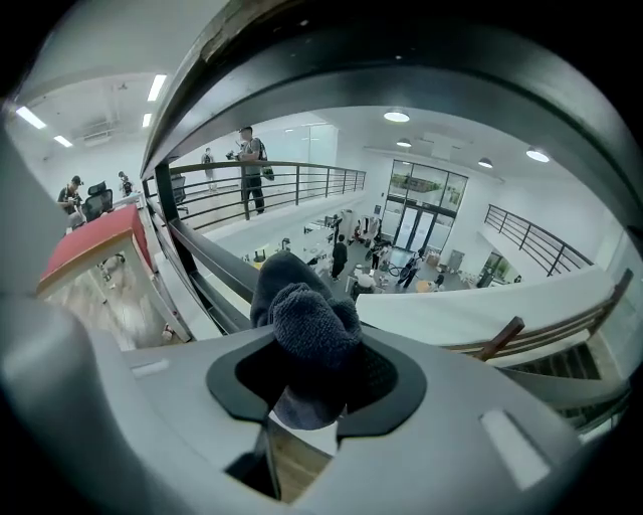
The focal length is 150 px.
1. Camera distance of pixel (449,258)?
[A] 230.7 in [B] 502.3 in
A
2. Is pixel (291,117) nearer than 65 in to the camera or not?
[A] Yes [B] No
B
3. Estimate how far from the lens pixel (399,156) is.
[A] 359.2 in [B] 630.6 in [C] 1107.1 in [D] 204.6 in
D
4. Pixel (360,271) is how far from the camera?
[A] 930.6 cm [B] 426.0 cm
B
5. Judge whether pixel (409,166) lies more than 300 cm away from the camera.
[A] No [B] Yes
B
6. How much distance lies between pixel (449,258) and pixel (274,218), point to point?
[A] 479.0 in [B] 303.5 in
B
